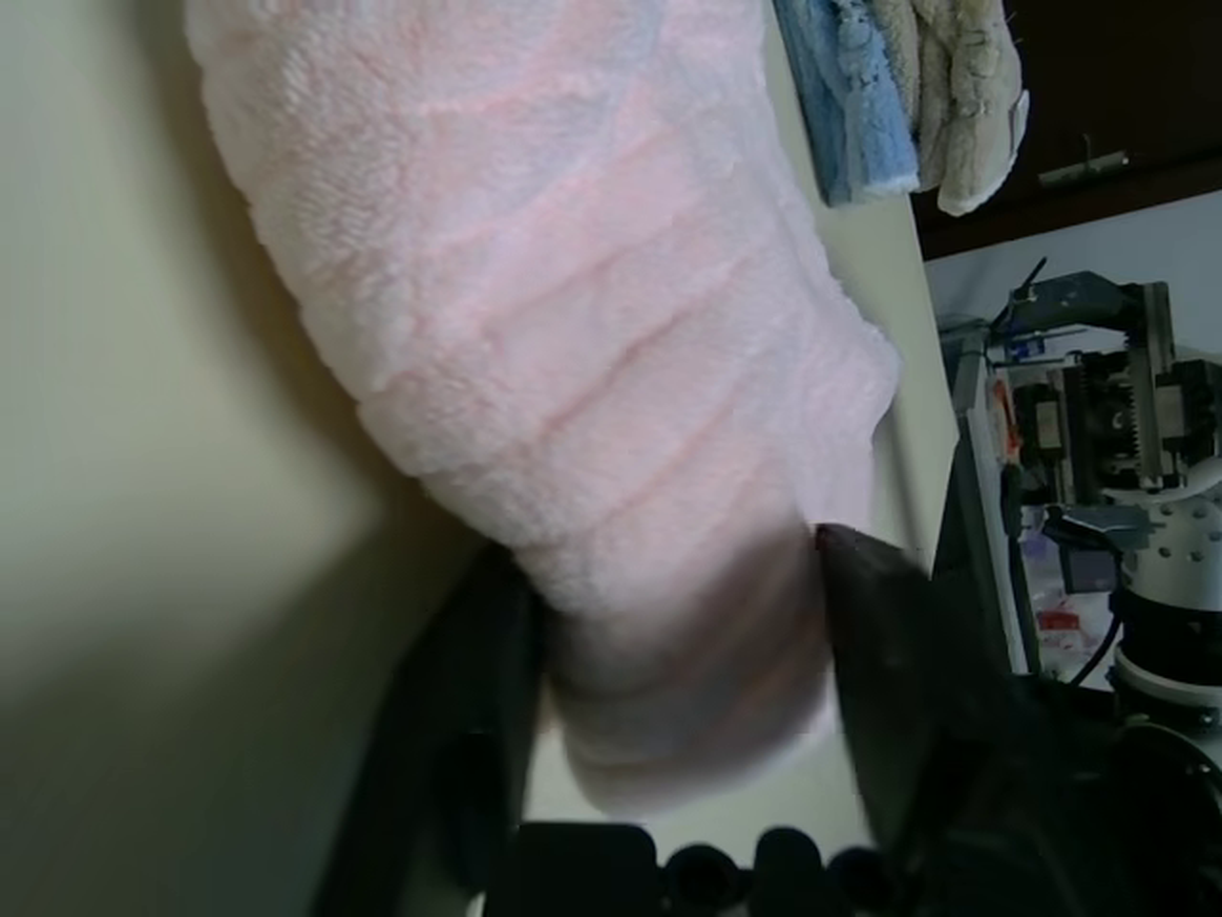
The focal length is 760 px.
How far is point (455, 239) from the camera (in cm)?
9.3
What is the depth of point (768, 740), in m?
0.108
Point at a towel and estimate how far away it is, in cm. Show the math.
Position in the image: (863, 151)
Edges: (802, 106), (895, 83)
Apparent span = √((895 - 802)² + (106 - 83)²) = 96 px
Actual span ≈ 4.3 cm
Depth = focal length × actual span / apparent span = 760 × 4.3 / 96 = 34.0 cm
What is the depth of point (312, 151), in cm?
8.7
